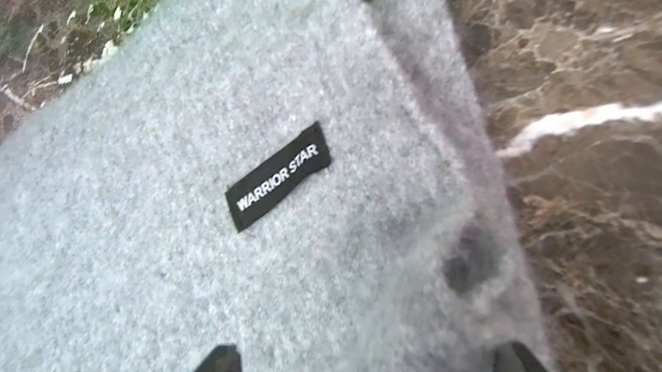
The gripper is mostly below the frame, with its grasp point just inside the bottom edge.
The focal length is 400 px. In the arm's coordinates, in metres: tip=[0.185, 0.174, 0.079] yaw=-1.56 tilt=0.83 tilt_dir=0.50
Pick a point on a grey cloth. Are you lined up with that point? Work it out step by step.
Grey cloth: at (368, 295)
Where the gripper would land if lowered vertically: (448, 322)
Offset right in the image ≈ -0.014 m
Offset up in the image ≈ 0.012 m
Image right, in the arm's axes = (cos(yaw), sin(yaw)) = (cos(-1.56), sin(-1.56)) = (0.011, -1.000)
Image up, in the arm's axes = (-sin(yaw), cos(yaw)) = (1.000, 0.011)
Move = offset right × image right + offset up × image up = -0.014 × (0.011, -1.000) + 0.012 × (1.000, 0.011) = (0.012, 0.014) m
New position = tip + move = (0.185, 0.174) + (0.012, 0.014) = (0.197, 0.188) m
Distance to move = √(0.012² + 0.014²) = 0.018 m
Lined up (within 0.02 m)? 0.018 < 0.02, so yes
